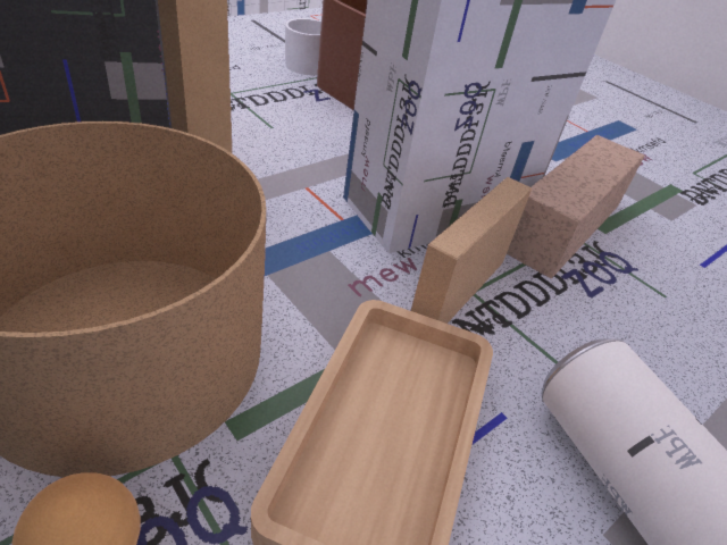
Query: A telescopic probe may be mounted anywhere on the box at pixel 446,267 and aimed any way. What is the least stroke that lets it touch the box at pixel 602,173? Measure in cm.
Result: 1.3 cm
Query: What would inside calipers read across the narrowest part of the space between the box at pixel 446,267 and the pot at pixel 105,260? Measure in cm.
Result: 8.8 cm
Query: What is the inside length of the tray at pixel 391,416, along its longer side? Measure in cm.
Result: 13.5 cm
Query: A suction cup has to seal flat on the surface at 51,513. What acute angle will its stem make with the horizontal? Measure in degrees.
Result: 78 degrees
